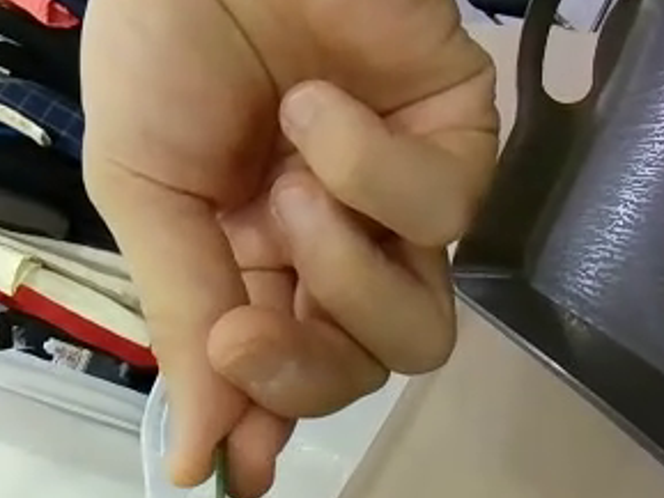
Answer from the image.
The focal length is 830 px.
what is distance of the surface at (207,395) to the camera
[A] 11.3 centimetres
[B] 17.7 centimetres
B
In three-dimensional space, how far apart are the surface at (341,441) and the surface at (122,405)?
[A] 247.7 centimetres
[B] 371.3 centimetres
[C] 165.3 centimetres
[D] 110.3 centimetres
C
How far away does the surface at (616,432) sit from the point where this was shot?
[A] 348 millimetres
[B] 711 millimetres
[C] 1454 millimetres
A
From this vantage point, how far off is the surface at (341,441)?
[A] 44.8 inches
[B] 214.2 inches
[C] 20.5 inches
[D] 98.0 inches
C
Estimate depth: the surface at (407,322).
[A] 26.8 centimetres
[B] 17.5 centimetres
B
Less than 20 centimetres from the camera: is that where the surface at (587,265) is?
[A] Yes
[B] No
B
